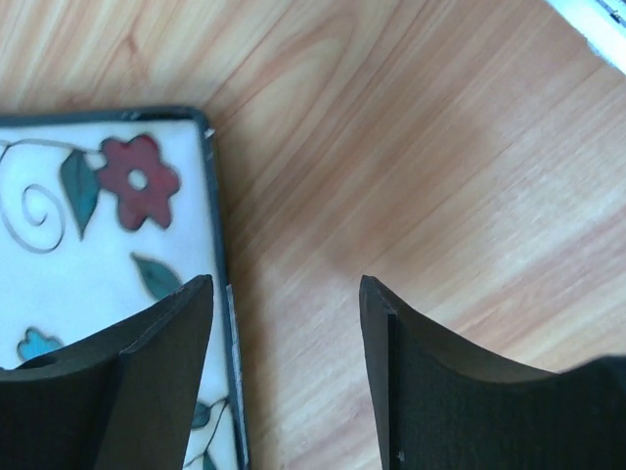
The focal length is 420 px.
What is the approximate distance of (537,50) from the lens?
0.129 m

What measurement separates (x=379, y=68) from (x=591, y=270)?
0.099 m

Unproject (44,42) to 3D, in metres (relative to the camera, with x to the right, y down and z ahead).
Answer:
(-0.113, -0.081, 0.173)

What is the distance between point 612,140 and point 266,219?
12.0 centimetres

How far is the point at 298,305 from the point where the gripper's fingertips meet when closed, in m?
0.029

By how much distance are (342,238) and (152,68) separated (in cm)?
10.1

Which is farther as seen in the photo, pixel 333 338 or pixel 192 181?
pixel 333 338

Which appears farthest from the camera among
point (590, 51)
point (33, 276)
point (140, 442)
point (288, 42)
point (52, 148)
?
point (33, 276)

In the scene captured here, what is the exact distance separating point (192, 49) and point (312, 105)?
0.169ft

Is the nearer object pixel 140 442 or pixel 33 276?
pixel 140 442

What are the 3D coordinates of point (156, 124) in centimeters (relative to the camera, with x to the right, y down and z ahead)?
(-5.7, -4.0, 15.2)

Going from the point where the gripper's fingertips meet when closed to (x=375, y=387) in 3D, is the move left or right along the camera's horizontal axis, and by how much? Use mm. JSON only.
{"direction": "right", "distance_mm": 27}

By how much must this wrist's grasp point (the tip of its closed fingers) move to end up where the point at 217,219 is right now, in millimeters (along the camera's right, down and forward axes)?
(-26, -24, 7)

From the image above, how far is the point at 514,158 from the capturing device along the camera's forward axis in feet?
0.457

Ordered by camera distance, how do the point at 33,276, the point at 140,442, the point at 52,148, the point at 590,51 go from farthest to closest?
the point at 33,276 → the point at 52,148 → the point at 590,51 → the point at 140,442

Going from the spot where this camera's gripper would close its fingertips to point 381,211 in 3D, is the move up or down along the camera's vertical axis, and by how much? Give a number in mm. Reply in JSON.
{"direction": "up", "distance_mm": 28}

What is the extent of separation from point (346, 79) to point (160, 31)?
0.075 meters

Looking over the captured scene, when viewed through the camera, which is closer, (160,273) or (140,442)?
(140,442)

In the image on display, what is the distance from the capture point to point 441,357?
78 mm

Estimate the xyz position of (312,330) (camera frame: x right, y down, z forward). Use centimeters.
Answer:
(0.0, 4.0, 17.7)

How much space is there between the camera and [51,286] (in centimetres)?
19.7

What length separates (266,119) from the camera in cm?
15.8

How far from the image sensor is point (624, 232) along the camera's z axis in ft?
0.448

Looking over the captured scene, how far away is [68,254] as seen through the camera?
18.8 cm

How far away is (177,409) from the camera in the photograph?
0.106 metres

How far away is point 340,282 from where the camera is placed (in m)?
0.168

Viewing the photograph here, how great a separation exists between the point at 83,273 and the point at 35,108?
0.077m
